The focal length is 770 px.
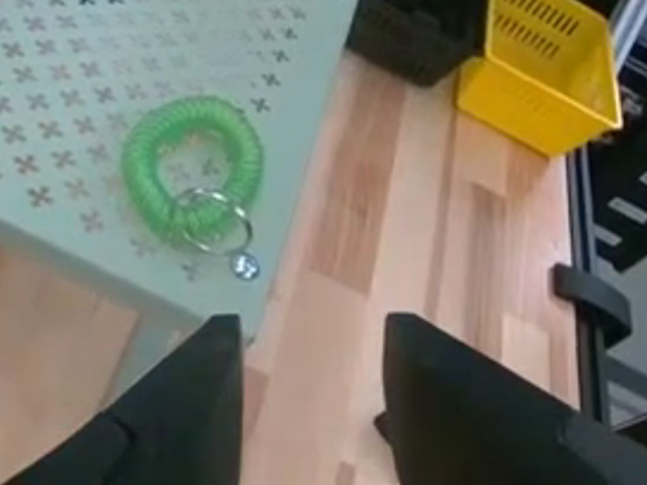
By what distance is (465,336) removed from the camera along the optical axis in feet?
1.500

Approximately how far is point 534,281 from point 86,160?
1.172 feet

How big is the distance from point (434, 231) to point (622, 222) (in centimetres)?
42.1

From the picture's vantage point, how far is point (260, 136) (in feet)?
0.870

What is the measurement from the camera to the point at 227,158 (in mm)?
250

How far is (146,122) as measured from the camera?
0.237 m

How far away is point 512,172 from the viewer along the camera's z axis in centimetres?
57.5

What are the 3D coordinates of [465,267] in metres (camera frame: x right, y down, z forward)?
(0.087, 0.015, 0.491)

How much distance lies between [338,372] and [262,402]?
0.049 metres

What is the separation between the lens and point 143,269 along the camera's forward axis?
0.213m

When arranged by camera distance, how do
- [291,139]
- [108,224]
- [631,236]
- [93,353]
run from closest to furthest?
1. [108,224]
2. [291,139]
3. [93,353]
4. [631,236]

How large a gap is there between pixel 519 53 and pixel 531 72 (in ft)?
0.064

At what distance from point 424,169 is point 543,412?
459 millimetres

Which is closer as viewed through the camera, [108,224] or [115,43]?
[108,224]

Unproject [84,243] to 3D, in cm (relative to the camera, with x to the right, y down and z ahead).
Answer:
(-6.6, 0.0, 20.9)

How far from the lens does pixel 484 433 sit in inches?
2.92

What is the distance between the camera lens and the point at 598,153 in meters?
0.790

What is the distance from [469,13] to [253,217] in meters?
0.419

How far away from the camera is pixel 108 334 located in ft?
1.147

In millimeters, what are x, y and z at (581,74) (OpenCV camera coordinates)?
(209, -138, 646)

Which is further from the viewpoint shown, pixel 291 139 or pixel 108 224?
pixel 291 139

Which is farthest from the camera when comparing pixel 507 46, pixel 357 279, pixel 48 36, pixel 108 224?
pixel 507 46

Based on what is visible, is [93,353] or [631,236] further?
[631,236]
